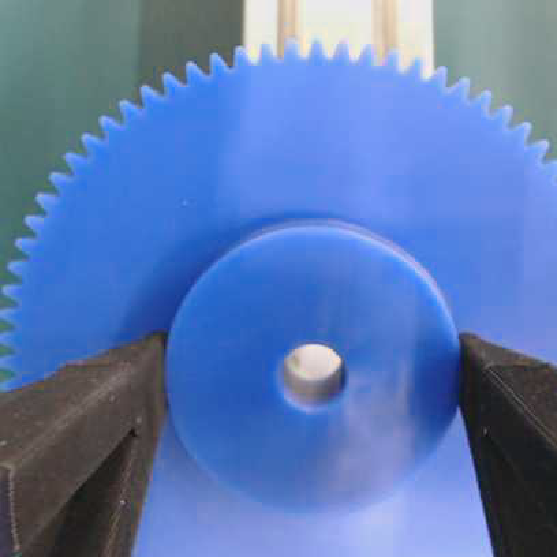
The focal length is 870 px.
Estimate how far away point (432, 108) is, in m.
0.160
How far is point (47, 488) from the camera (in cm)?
9.8
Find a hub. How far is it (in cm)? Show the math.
Pixel: (324, 411)
Edges: (167, 366), (458, 366)
Apparent size = 458 − 167 = 291 px
Actual size ≈ 5.2 cm
Distance = focal length × actual size / apparent size = 870 × 5.2 / 291 = 15.5 cm
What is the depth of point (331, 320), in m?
0.156
